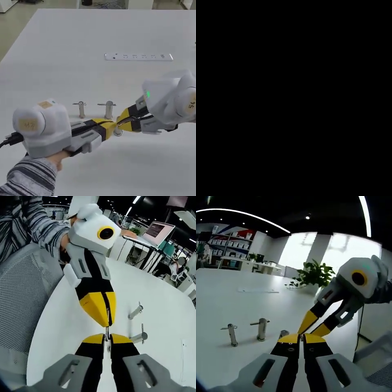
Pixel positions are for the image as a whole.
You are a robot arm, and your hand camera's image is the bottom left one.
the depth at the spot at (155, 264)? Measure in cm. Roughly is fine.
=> From where the picture was taken, the spot at (155, 264) is about 163 centimetres away.
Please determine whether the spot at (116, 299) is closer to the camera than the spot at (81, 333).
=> Nope
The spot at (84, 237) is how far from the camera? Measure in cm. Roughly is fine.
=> The image puts the spot at (84, 237) at a depth of 11 centimetres.
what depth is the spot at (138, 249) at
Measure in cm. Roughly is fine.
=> From the viewpoint of this photo, the spot at (138, 249) is 197 centimetres away.
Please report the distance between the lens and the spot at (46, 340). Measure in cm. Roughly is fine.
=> From the lens, the spot at (46, 340) is about 16 centimetres away.
